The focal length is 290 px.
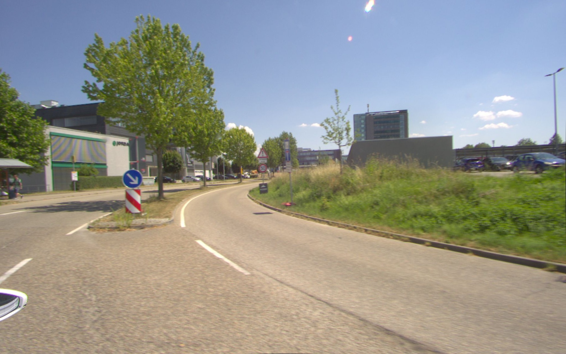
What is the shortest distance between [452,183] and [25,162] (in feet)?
89.2

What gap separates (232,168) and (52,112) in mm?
41548

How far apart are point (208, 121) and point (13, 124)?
15276mm

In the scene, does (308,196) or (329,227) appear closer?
(329,227)

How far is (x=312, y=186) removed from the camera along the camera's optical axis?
15099 millimetres

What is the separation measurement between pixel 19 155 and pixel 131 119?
1581 cm

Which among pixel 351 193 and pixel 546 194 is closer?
pixel 546 194

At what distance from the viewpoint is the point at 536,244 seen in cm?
522

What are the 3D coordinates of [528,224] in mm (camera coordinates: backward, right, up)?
(-6001, 5090, -836)

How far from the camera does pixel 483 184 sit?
8.86m

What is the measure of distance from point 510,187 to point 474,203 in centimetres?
162

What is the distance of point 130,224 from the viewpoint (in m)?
8.86

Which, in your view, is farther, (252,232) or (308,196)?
(308,196)

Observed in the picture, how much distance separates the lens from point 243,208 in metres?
14.6

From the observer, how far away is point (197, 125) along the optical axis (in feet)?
96.1

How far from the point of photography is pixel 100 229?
27.9ft

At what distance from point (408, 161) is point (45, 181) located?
36.3 m

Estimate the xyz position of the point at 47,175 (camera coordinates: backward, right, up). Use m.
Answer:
(-31.39, -25.53, 0.68)

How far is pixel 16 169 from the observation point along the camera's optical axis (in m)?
23.1

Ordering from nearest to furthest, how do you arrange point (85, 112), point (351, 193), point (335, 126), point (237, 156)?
1. point (351, 193)
2. point (335, 126)
3. point (237, 156)
4. point (85, 112)

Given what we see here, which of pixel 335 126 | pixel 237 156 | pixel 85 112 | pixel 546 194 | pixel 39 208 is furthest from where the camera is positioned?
pixel 85 112

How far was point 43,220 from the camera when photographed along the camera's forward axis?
34.1 ft

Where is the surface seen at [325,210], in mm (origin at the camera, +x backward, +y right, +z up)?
(-11072, 1611, -1030)
